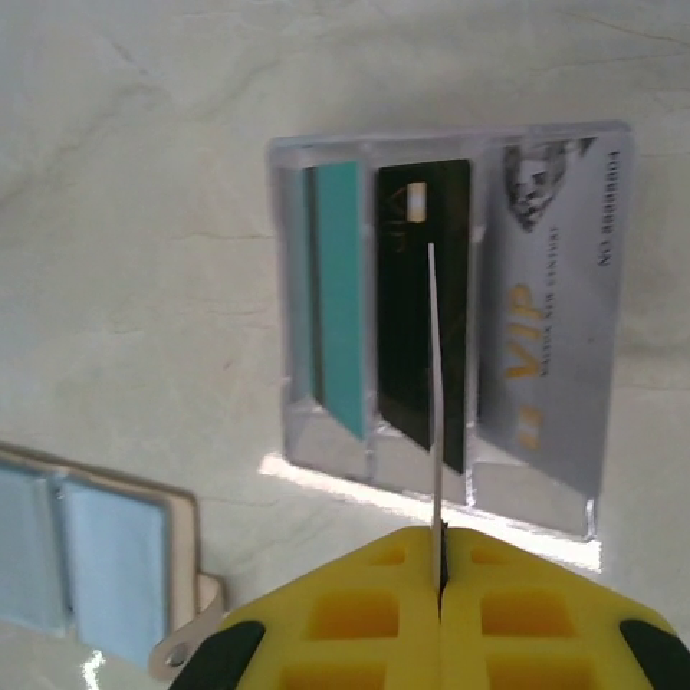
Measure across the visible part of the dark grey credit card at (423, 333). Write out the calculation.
Actual size ≈ 7.8 cm
Edges: (423, 163), (423, 446)
Apparent size = 446 - 163 = 283 px
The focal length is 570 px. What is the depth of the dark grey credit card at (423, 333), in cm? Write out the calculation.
Distance = focal length × actual size / apparent size = 570 × 7.8 / 283 = 15.7 cm
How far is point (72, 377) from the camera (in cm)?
26.9
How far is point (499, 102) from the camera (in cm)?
18.5
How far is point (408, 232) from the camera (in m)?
0.153
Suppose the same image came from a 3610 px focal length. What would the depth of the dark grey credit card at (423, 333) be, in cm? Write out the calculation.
Distance = focal length × actual size / apparent size = 3610 × 7.8 / 283 = 99.5 cm
